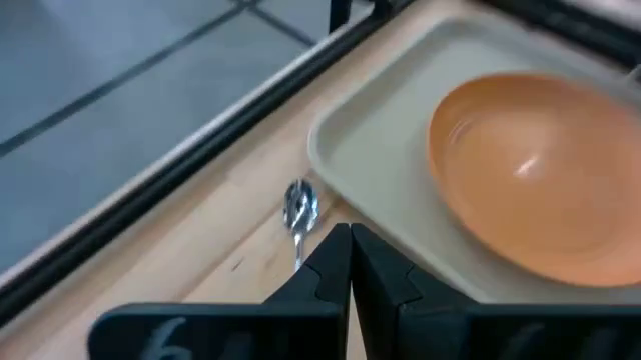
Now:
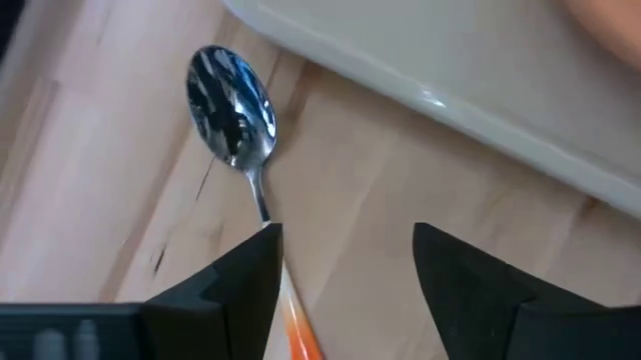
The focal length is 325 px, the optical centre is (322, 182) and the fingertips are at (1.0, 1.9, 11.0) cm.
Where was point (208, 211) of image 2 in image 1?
[270, 249]
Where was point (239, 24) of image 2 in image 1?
[315, 175]
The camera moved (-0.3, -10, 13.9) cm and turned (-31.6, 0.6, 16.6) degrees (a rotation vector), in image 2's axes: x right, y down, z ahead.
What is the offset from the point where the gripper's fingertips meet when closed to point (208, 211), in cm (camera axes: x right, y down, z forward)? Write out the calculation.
In image 1: (270, 249)
Lens distortion: small
Without the rotation = (270, 249) rotated by (31.6, -0.6, -16.6) degrees = (260, 80)
Disparity in y = 80 − 211 = -131 px
Pixels from centre = 80 − 182 = -102 px
Depth = (focal length × move down − pixels from centre × move ahead) ÷ disparity = (325 × (-10) − (-102) × 13.9) ÷ (-131) = (-3250 − (-1417.8)) ÷ (-131) = -1832.2 ÷ (-131) = 14.0 cm
Right of the camera = (x − centre x) × depth ÷ focal length = (208 − 322) × 14.0 ÷ 325 = -4.9 cm
Down from the camera = (y − centre y) × depth ÷ focal length = (211 − 182) × 14.0 ÷ 325 = 1.2 cm
From the fingertips = (right, down, depth) − fingertips = (-4.9, 1.2, 14.0) − (1.0, 1.9, 11.0) = (-5.9, -0.7, 3.0) cm
Between the fingers? no
